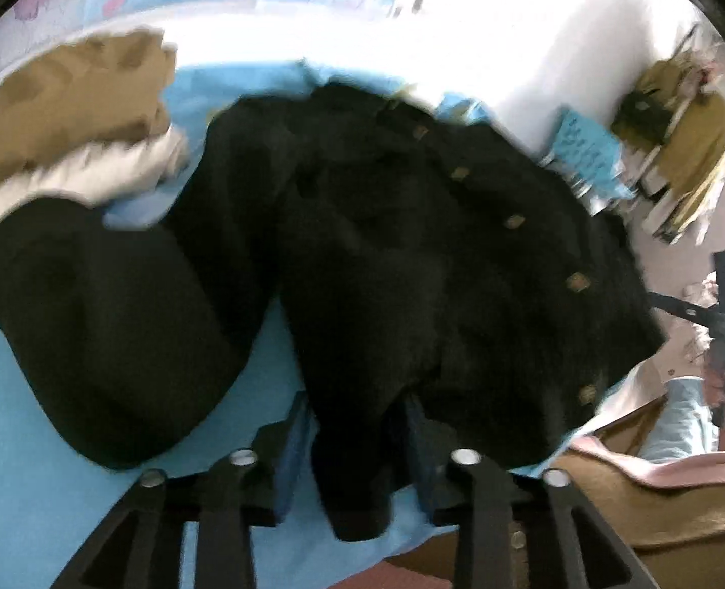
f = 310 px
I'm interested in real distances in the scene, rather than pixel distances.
Straight-line distance, the spot at pixel (323, 518) to the spot at pixel (434, 482): 6.8 centimetres.
Straight-line distance, the spot at pixel (317, 493) to the spot at pixel (354, 74): 53.7 centimetres.
Straight-line distance, the spot at pixel (203, 92) to the spot at pixel (376, 520): 48.1 centimetres.
The spot at pixel (376, 520) is at a depth of 8.7 centimetres.
Of the spot at pixel (354, 74) and the spot at pixel (434, 482), the more distant from the viewpoint is the spot at pixel (354, 74).
The camera's distance to the spot at pixel (323, 518) comes out to 10.3 centimetres.
Of the pair the spot at pixel (203, 92) and the spot at pixel (317, 493), the one farther out is the spot at pixel (203, 92).
